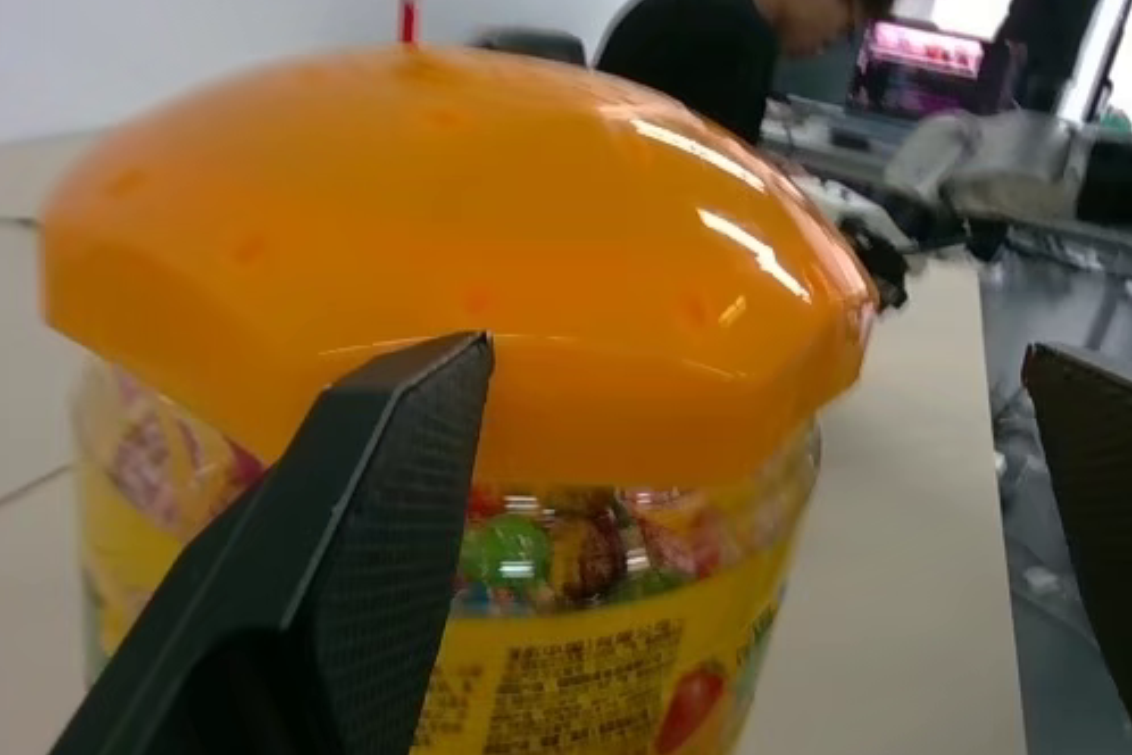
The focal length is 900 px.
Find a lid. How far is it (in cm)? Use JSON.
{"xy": [605, 258], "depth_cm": 12.3}
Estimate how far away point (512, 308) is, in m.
0.112
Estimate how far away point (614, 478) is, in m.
0.120
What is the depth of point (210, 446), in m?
0.121
